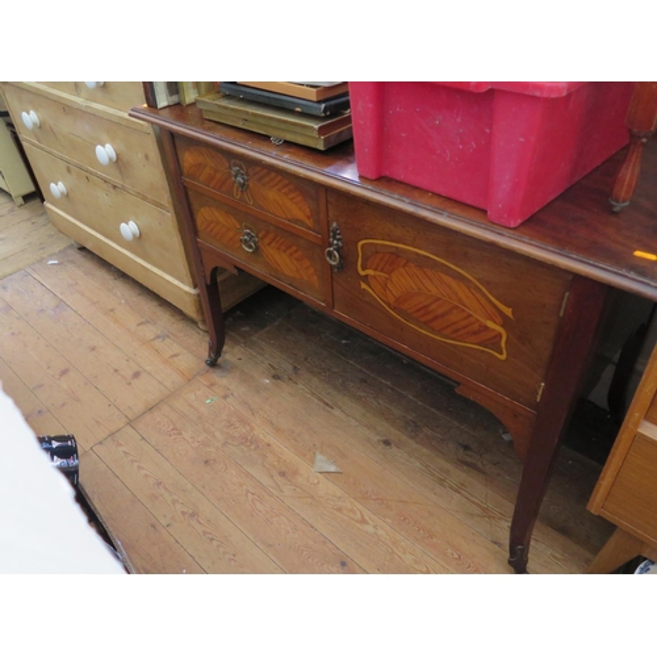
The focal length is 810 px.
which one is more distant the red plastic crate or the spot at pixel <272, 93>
spot at pixel <272, 93>
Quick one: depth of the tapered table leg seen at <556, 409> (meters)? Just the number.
1.60
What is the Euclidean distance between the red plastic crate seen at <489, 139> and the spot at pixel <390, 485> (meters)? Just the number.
1.06
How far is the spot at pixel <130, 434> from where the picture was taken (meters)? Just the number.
2.38
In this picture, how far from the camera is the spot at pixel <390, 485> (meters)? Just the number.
2.18
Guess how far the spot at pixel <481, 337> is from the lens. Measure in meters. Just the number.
1.65
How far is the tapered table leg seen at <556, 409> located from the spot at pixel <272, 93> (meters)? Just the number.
0.91
